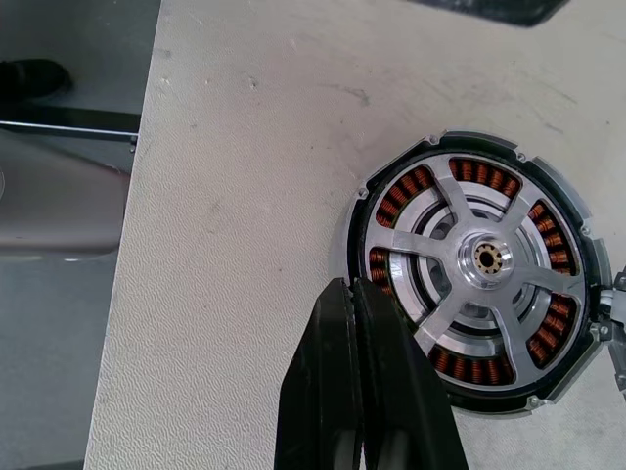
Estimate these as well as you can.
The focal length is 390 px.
**Is the rotor at [486, 257] in front of point [339, 310], as seen from the camera? True or false?**
false

**Point [339, 310] from point [160, 83], distance? (Unit: meters) Leave out the unit.**
0.133

**Please tell me the depth of point [244, 49] as seen from the camera. (Unit: meters) Leave out the unit.**
0.173

**Is point [400, 51] in front of point [469, 438], as seen from the camera? True or false?**
false

**What depth would a depth sensor at the camera report for point [357, 113]? (Unit: meters) Leave out the unit.**
0.168

**What distance separates point [160, 83] from the camera? (Unit: meters) Leave out the unit.**
0.164

